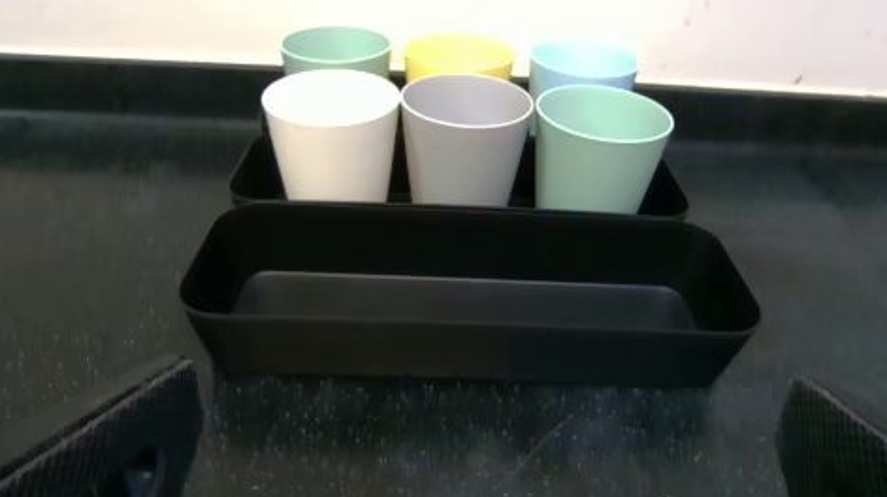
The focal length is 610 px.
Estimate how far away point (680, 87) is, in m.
0.48
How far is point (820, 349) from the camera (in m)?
0.32
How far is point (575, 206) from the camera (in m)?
0.34
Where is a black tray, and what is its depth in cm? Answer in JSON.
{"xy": [255, 176], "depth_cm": 37.9}
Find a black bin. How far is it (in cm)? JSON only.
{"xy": [471, 345], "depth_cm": 26.6}
